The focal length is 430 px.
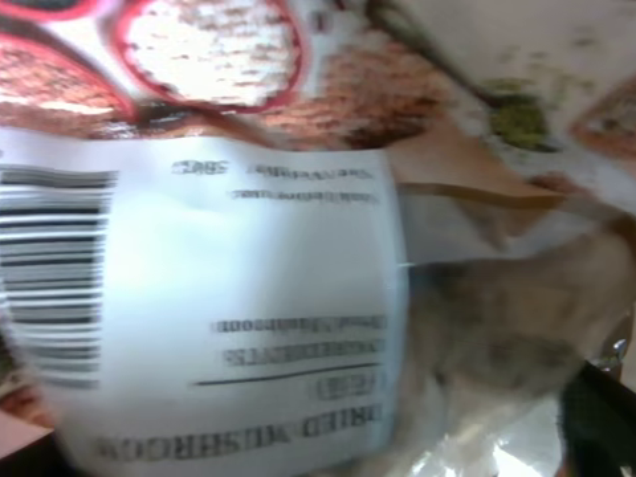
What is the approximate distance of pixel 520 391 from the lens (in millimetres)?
77

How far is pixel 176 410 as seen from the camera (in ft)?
0.22

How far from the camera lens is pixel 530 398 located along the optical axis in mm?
73

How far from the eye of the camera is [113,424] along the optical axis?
0.07 meters

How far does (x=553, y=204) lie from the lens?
8.4 cm

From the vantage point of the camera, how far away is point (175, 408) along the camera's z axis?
6.6cm

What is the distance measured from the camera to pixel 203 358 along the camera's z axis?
0.216 feet

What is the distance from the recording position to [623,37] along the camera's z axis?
0.08 meters

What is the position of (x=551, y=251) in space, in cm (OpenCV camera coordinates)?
(4.8, 0.3, 8.5)

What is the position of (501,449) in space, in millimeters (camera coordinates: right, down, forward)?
(34, 39, 77)

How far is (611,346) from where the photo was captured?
0.09m
